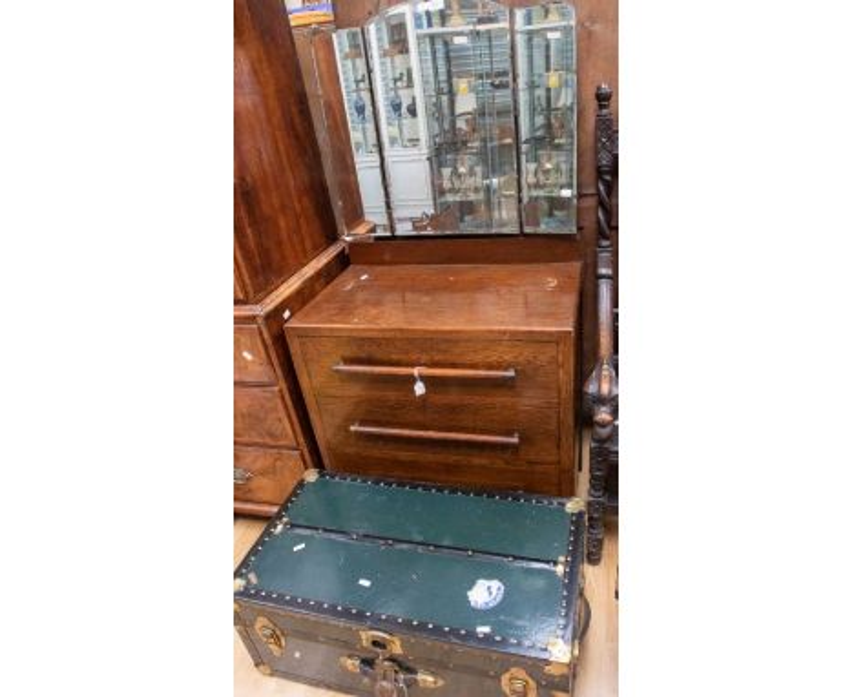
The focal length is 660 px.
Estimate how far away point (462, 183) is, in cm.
232.0
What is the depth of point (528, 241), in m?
2.33
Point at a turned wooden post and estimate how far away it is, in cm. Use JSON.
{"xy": [603, 369], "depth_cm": 191.6}
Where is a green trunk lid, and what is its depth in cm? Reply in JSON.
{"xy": [420, 561], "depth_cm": 178.9}
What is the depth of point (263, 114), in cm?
203.3
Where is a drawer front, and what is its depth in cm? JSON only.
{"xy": [433, 367], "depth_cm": 198.2}
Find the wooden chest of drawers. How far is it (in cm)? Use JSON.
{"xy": [444, 373], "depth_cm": 194.7}
